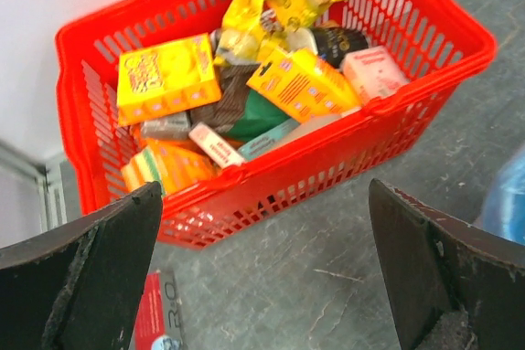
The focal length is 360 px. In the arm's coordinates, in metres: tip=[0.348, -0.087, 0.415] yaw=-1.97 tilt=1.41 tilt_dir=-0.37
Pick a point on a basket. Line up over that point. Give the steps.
Basket: at (406, 13)
Where the gripper would land: (318, 308)
Error right in the image: about 0.149 m
Error up in the image: about 0.328 m
Image right, in the arm's axes = (cos(yaw), sin(yaw)) = (cos(-1.97), sin(-1.97)) = (-0.389, -0.921)
Image up, in the arm's axes = (-sin(yaw), cos(yaw)) = (0.921, -0.389)
Move = error right * image right + error up * image up = 0.149 * (-0.389, -0.921) + 0.328 * (0.921, -0.389) = (0.244, -0.265) m
Goal = tip + move = (0.348, -0.087) + (0.244, -0.265) = (0.592, -0.352) m
Length of the move = sqrt(0.244^2 + (-0.265)^2) = 0.360 m
Lined up before the move (within 0.02 m)? 0.360 >= 0.02, so no
